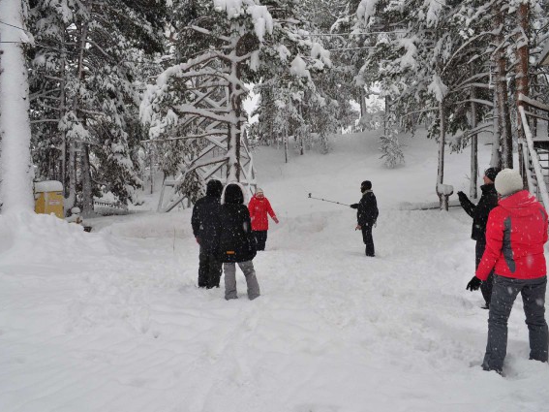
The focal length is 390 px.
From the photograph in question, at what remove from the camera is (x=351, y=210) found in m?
17.7

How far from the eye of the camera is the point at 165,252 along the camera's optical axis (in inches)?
431

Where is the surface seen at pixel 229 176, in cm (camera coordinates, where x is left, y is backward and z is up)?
(155, -1363, 101)

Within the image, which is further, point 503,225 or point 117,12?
point 117,12

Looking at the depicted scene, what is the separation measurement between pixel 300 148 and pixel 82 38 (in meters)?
22.3

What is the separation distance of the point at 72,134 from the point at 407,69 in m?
13.1

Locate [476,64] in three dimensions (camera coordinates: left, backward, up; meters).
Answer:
(-8.78, -17.07, 6.14)

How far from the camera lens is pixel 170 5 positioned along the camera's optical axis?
13821 mm

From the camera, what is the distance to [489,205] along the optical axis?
5.45 m

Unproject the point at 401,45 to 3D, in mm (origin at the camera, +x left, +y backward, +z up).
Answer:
(-5106, -15825, 6477)

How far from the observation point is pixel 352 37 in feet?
59.0

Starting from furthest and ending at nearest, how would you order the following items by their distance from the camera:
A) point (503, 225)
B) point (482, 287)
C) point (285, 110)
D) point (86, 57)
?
point (285, 110) > point (86, 57) > point (482, 287) > point (503, 225)

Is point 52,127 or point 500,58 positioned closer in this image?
point 500,58

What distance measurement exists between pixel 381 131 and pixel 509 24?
21.2 m

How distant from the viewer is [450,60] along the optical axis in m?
14.8

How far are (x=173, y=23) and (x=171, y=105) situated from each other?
5.24 metres

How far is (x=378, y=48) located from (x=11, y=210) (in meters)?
14.5

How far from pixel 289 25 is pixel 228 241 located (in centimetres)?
1042

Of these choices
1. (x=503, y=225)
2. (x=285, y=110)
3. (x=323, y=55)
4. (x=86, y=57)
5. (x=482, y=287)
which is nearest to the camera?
(x=503, y=225)

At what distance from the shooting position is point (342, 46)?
31.0 m

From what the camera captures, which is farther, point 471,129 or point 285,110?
point 285,110

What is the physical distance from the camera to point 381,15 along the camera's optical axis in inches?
680

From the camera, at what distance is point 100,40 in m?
16.4
